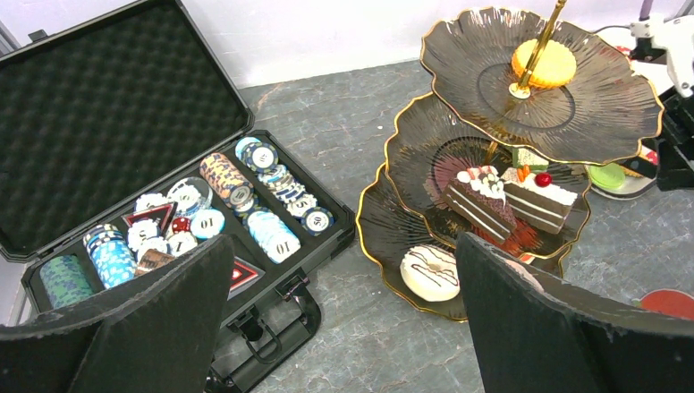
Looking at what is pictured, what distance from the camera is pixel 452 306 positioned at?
1.344ft

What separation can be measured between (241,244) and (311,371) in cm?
15.8

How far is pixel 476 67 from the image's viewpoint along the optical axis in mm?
297

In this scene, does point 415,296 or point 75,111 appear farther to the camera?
point 75,111

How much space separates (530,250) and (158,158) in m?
0.456

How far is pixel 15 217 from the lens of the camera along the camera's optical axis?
0.449m

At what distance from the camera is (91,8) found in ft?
1.814

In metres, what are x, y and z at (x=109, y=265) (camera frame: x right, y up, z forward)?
(-0.256, -0.074, 0.415)

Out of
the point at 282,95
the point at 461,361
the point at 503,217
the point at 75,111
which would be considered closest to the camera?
the point at 503,217

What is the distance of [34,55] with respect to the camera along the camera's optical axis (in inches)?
17.78

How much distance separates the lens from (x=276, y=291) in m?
0.415

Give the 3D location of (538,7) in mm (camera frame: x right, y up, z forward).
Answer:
(347, 342, 692)

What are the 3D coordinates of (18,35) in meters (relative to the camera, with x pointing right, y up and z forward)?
(-0.482, 0.236, 0.562)

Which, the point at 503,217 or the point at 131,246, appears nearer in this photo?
the point at 503,217

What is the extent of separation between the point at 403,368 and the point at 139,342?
1.222ft

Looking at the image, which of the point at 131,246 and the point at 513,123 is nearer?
the point at 513,123

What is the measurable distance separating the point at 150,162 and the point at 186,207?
3.71 inches

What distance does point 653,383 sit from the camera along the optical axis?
5.5cm

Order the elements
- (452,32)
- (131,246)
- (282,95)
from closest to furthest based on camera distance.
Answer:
1. (452,32)
2. (131,246)
3. (282,95)

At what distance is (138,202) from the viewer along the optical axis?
0.474 metres

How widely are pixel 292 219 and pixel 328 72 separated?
0.337 metres

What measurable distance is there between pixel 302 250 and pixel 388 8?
1.448ft

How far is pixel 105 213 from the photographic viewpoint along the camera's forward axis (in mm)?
476
